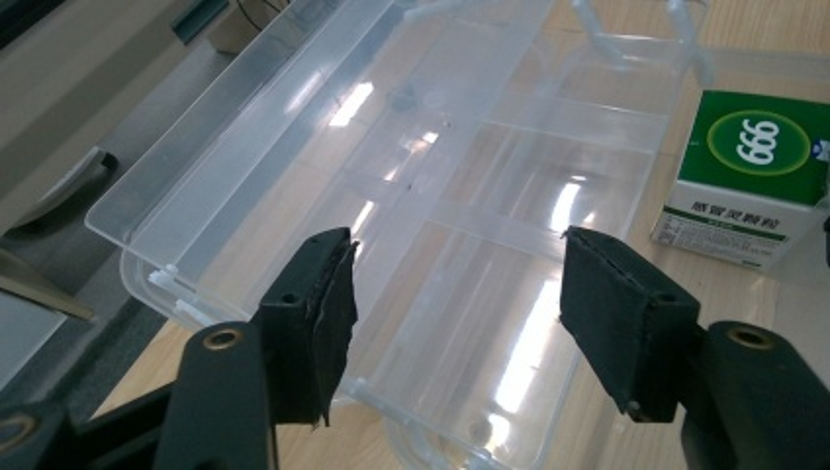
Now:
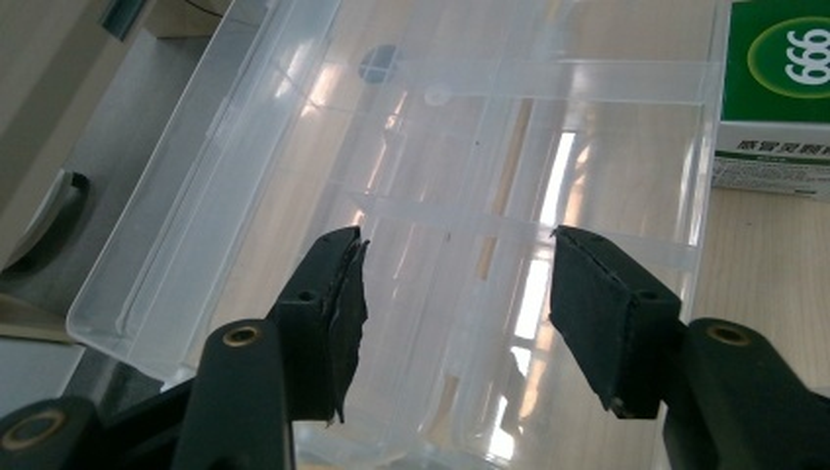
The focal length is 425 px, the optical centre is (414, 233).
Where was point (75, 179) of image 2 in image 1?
[106, 158]
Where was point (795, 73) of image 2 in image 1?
[744, 152]
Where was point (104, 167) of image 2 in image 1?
[135, 153]
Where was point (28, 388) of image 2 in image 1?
out of view
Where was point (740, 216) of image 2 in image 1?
[694, 276]
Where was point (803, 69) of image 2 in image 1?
[750, 150]
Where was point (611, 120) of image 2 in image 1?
[595, 176]
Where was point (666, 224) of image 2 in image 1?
hidden
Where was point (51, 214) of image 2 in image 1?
[75, 185]
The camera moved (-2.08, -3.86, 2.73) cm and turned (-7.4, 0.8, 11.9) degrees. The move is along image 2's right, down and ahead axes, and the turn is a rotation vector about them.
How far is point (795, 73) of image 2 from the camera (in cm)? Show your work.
Same point in image 1: (744, 152)
Lens distortion: small
Corrected for the turn = (744, 152) rotated by (7.4, -0.8, -11.9) degrees = (719, 26)
Disparity in x = 719 - 795 = -76 px
Pixels from centre = 719 - 414 = 305 px
Depth = (focal length * move right - pixels from centre * move ahead) / disparity = (425 * (-2.08) - 305 * 2.73) / (-76) = (-884 - 832.65) / (-76) = -1716.65 / (-76) = 22.6 cm
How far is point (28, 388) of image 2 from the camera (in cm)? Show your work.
Same point in image 1: out of view, so can't triangulate
Depth ≈ 104.3 cm
